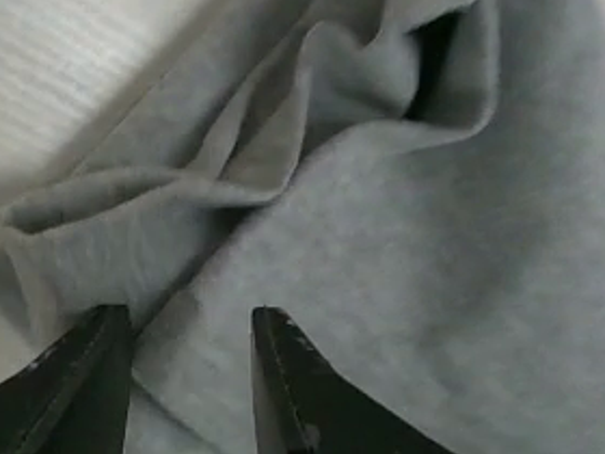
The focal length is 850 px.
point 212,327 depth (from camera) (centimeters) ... 18.2
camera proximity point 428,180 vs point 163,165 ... point 163,165
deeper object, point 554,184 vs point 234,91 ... point 554,184
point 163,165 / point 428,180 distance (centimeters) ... 6.9
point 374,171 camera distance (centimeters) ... 20.0
